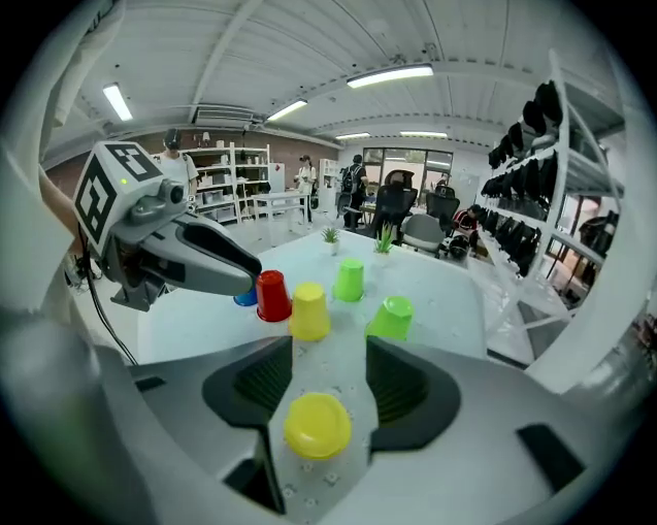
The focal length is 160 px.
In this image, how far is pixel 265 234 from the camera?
2.956 m

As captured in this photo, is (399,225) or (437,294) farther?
(399,225)

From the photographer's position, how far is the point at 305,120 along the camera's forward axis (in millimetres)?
3485

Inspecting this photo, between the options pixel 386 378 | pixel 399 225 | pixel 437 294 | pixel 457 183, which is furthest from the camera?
pixel 457 183

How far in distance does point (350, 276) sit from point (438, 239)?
1641 mm

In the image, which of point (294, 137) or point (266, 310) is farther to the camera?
point (294, 137)

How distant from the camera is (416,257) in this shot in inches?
20.59

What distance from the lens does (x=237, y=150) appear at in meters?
2.888

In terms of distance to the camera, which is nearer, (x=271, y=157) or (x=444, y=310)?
(x=444, y=310)

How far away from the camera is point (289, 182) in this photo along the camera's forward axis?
450.6cm

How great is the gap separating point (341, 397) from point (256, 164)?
4635 millimetres

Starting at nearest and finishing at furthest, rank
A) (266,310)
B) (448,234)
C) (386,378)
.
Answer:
(386,378) < (266,310) < (448,234)

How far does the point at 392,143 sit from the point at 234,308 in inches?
249.23

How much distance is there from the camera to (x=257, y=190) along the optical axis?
150.05 inches

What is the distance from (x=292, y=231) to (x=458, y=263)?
318.4 centimetres

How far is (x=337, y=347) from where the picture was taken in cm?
22.9

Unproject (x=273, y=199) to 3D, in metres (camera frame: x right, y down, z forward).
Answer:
(-0.794, -0.915, 2.095)

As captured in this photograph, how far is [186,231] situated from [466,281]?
64.9 centimetres

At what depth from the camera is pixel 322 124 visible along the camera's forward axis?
12.585ft

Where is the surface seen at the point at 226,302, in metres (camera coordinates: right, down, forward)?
(-0.220, 0.087, 0.294)

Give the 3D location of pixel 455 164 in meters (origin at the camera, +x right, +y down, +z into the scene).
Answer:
(3.848, -2.960, 3.447)

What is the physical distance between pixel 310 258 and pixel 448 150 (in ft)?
19.274

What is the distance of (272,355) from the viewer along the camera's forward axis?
0.070 m
